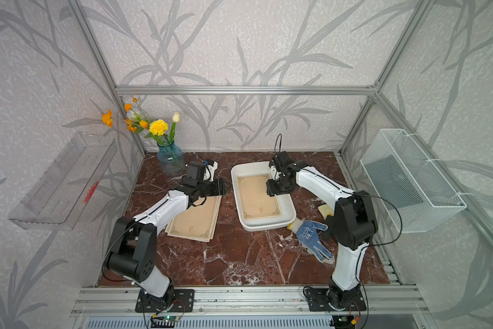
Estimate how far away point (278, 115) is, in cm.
109.7
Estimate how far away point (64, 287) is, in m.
0.711
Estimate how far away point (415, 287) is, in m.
0.784
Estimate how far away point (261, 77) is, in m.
0.941
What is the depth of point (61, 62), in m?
0.691
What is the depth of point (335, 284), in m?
0.659
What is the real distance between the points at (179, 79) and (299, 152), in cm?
76.4
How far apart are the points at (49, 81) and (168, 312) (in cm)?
84.4
